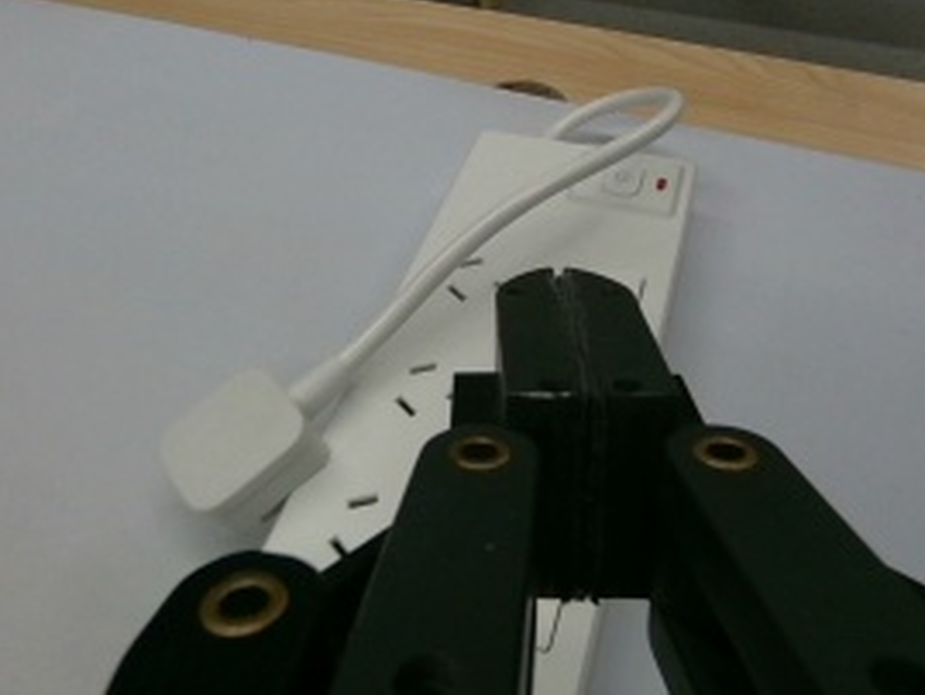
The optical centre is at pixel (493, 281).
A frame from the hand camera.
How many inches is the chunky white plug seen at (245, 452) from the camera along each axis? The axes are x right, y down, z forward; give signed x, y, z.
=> (-2.5, 1.7, 7.6)
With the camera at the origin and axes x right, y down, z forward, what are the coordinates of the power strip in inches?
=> (1.5, -0.7, 10.1)
